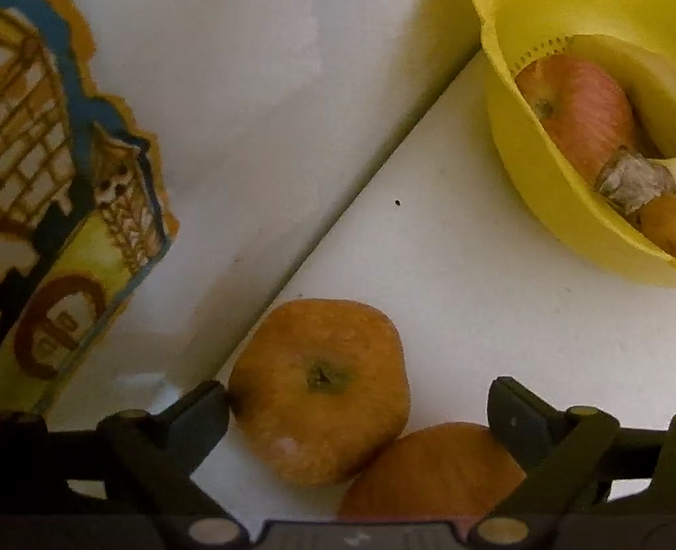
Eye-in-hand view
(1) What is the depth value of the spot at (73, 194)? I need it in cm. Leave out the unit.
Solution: 8
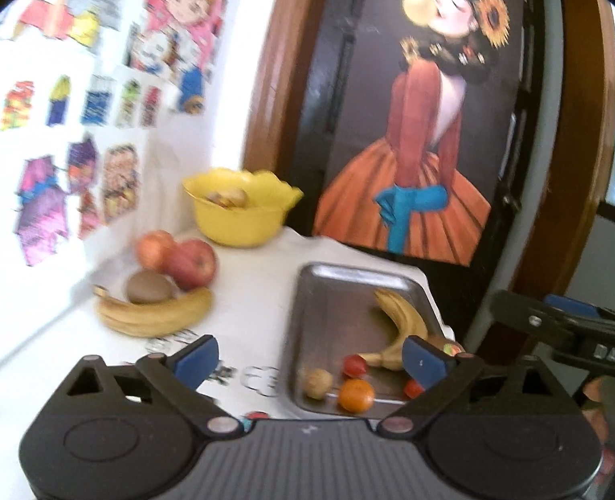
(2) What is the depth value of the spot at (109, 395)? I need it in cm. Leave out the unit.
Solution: 6
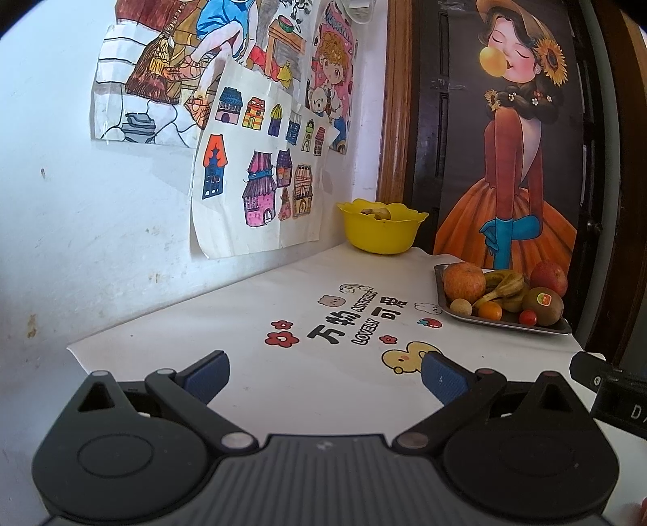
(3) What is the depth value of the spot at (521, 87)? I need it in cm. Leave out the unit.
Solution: 78
